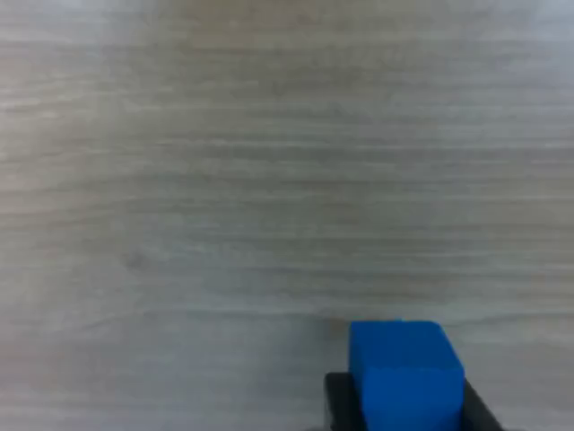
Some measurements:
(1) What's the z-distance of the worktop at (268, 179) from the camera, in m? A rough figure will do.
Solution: I'd say 0.17 m.
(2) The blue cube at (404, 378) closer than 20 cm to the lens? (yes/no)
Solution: yes
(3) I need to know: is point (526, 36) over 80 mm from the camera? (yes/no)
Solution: yes
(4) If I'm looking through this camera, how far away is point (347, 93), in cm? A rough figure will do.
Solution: Close to 16 cm.
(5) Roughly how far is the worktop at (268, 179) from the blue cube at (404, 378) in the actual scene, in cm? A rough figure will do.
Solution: Estimated: 7 cm.
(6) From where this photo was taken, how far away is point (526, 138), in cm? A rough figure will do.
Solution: The camera is 16 cm from point (526, 138).
